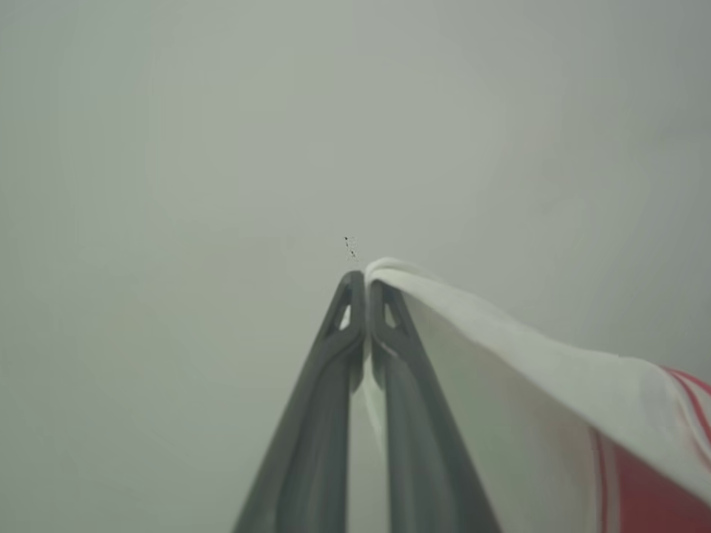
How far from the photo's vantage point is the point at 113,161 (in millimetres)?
341

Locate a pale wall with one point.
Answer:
[204, 186]

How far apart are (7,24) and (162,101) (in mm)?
159

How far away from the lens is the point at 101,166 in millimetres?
340

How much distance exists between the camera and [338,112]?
14.17 inches

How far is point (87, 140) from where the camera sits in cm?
33.7

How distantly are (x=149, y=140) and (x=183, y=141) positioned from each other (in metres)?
0.030

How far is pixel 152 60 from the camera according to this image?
336 mm

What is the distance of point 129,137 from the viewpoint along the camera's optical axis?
1.116 feet

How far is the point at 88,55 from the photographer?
331 millimetres

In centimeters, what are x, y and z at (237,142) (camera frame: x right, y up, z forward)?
(-11.3, 11.9, 35.1)

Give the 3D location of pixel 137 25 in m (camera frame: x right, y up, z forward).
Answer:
(-0.202, 0.223, 0.332)

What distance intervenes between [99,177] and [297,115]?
0.627ft

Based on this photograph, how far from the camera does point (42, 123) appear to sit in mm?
333
